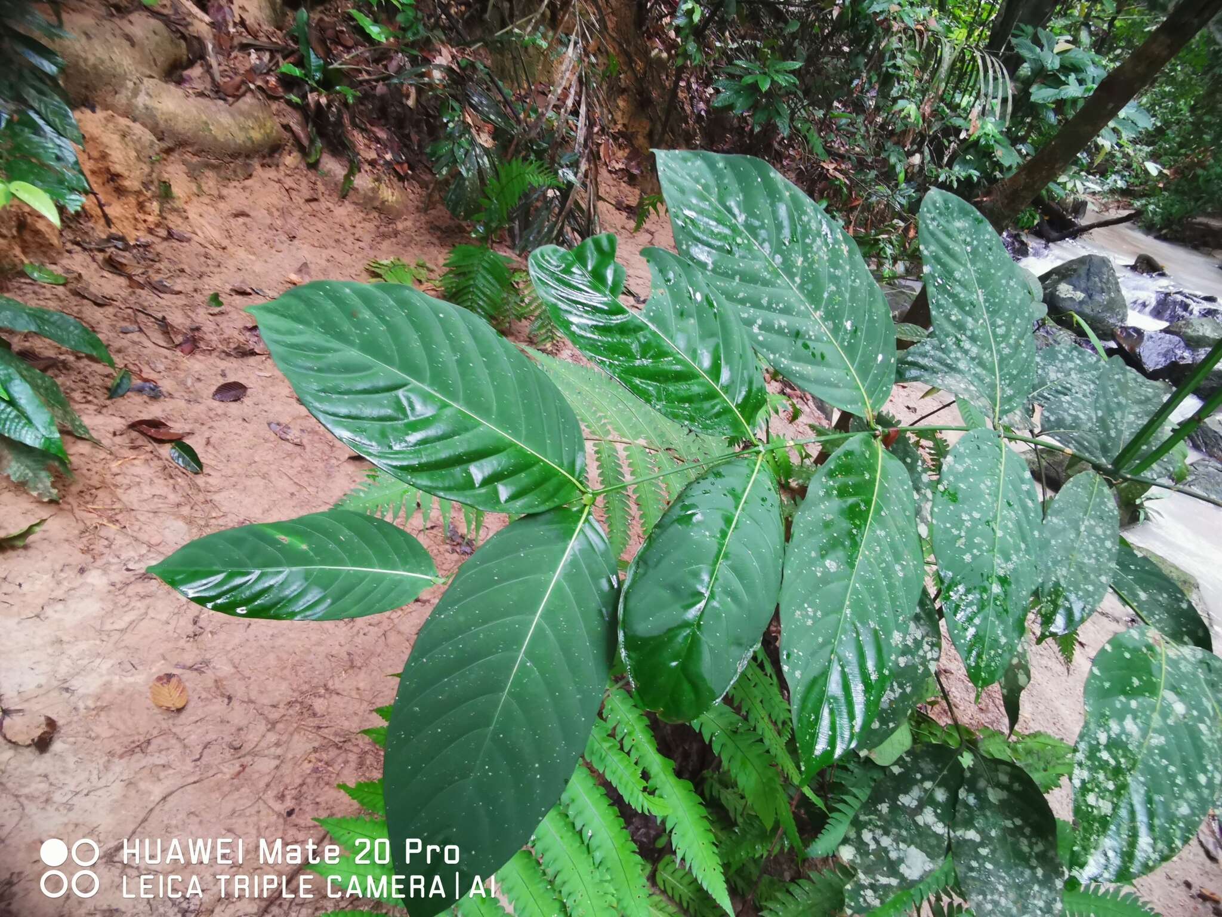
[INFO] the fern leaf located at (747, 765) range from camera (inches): 23.7
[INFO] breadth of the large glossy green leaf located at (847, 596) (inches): 2.7
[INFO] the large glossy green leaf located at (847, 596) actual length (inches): 6.8
